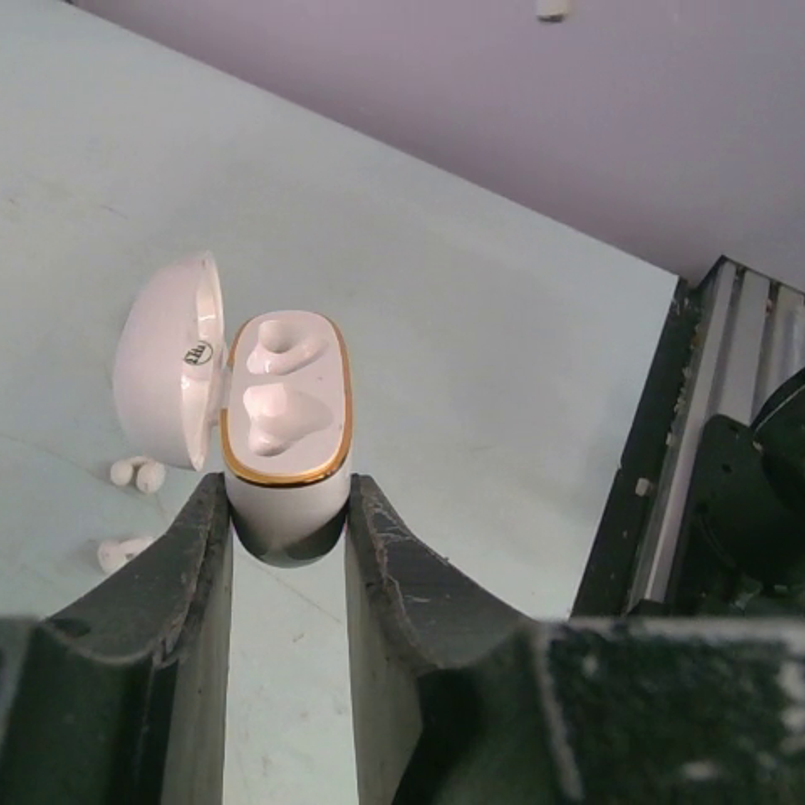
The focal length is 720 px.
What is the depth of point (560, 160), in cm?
64.1
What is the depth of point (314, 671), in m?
0.332
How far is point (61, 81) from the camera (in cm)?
63.3
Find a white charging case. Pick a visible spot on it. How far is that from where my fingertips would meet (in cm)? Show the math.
Where the fingertips would meet: pixel (296, 490), depth: about 14.9 cm
White charging case: pixel (265, 389), depth: about 12.8 cm
Ahead = object depth - fingertip depth = 12.8 - 14.9 = -2.1 cm
Right of the fingertips: about -0.5 cm
Down from the fingertips: about -2.0 cm
Straight-line distance = sqrt(ahead^2 + right^2 + down^2) = sqrt((-2.1)^2 + (-0.5)^2 + (-2.0)^2) = 2.9 cm
